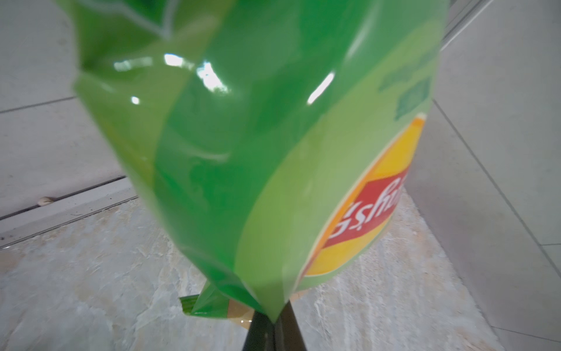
<question>How far away does the spot at pixel (84, 284) sit from the point where this was shot?</question>
<answer>around 0.145 m</answer>
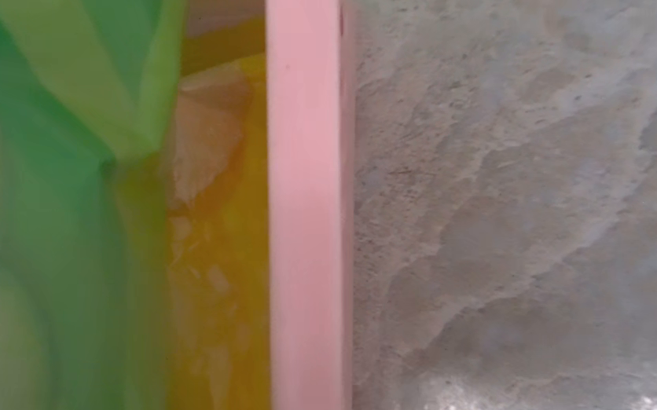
<question>How far away does the pink perforated plastic basket located at (299, 89) sit from the point where this was shot?</question>
<answer>around 0.075 m</answer>
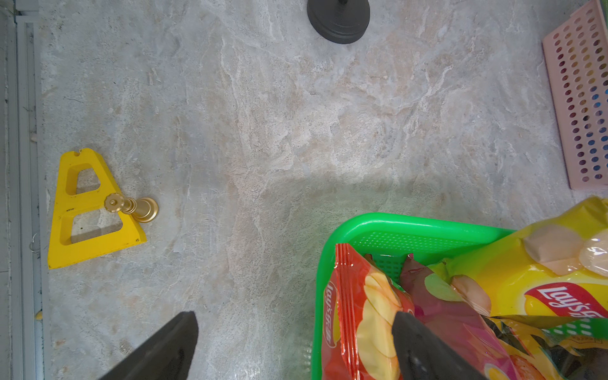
<question>How far away does the spot at pixel (226, 313) sit from the point where this was shot?</question>
<answer>around 0.272 m</answer>
